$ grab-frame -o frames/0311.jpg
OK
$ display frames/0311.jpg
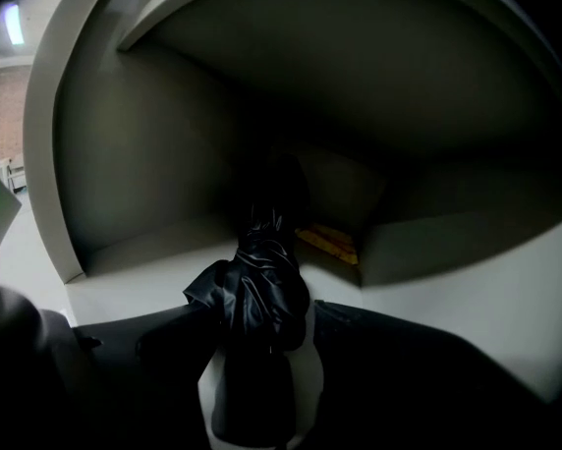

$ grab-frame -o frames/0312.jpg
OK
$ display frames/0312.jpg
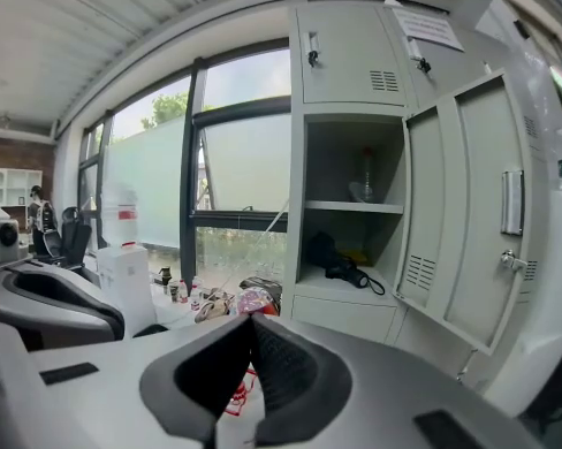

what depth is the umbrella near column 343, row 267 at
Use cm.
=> roughly 46.5 centimetres
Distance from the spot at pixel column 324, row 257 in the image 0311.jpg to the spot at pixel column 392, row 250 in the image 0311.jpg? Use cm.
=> roughly 11.5 centimetres
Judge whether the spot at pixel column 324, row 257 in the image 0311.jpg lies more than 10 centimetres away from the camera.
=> yep
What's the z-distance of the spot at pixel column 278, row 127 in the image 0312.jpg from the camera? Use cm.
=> roughly 117.6 centimetres
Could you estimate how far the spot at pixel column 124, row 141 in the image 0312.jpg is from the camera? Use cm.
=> roughly 151.1 centimetres
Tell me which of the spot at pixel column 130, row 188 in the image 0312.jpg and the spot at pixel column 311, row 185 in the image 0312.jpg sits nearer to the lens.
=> the spot at pixel column 311, row 185 in the image 0312.jpg
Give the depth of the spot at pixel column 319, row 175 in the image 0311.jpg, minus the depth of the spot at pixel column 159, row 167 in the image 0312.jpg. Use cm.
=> -105.2 centimetres
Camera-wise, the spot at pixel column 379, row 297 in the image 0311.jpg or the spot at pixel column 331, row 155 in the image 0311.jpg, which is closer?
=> the spot at pixel column 379, row 297 in the image 0311.jpg
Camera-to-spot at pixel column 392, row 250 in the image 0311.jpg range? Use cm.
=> roughly 18.3 centimetres
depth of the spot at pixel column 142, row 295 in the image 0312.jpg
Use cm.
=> roughly 96.9 centimetres
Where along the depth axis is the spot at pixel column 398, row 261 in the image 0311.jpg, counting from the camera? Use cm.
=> roughly 15.7 centimetres
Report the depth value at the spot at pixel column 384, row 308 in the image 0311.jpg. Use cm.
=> roughly 13.9 centimetres
